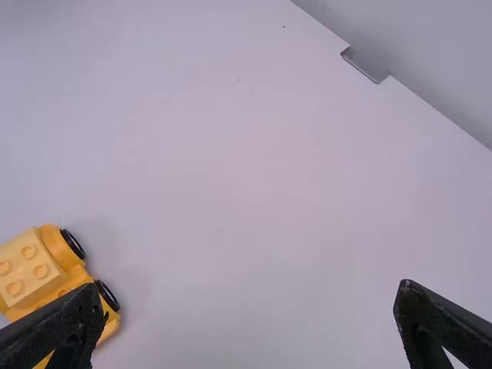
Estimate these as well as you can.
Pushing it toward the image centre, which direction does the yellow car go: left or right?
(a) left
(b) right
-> (b)
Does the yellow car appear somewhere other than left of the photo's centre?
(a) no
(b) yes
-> (a)
